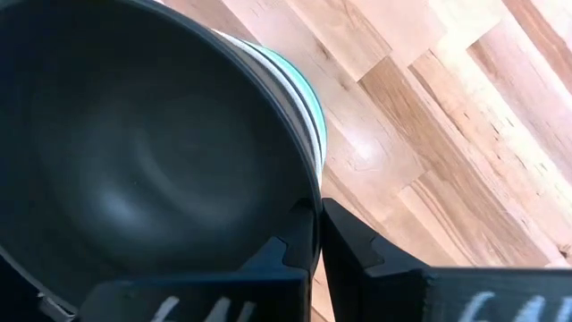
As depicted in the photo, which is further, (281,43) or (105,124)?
(281,43)

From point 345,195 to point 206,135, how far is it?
22.0 centimetres

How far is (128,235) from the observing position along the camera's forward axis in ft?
0.496

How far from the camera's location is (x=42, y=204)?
0.453 feet

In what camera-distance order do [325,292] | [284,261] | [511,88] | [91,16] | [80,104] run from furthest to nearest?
[325,292] > [511,88] > [80,104] > [91,16] > [284,261]

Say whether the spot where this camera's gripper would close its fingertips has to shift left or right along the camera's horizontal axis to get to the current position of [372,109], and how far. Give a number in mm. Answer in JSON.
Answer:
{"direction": "right", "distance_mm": 72}

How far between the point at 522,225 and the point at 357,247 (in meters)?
0.344

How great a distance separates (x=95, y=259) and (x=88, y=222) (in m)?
0.019

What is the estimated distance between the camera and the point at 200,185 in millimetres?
152

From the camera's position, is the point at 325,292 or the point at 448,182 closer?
the point at 448,182

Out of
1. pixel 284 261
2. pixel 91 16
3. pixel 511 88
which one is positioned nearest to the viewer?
pixel 284 261

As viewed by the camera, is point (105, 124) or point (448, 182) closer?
point (105, 124)

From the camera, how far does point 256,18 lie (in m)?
0.285

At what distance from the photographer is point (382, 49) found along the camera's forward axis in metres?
0.278

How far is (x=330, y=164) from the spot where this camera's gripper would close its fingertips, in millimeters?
216

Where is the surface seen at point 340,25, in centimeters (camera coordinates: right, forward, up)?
(4.7, 27.6, 13.0)

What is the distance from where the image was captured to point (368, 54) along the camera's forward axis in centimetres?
28.1

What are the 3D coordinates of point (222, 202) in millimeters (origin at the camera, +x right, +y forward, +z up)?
(-36, 152, -21)

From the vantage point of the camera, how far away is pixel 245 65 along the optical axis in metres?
0.087

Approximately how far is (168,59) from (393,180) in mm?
263

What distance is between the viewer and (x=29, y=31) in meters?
0.104

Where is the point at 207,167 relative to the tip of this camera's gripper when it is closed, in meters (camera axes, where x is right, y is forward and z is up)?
(-0.053, 0.040, 0.016)

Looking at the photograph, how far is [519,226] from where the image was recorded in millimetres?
315

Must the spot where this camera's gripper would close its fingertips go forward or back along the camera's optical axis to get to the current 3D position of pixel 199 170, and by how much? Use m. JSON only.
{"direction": "forward", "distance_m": 0.041}

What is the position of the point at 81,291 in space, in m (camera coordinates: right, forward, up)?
(-0.099, 0.137, -0.061)

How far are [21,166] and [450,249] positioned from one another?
1.251ft

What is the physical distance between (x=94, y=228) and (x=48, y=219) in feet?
0.064
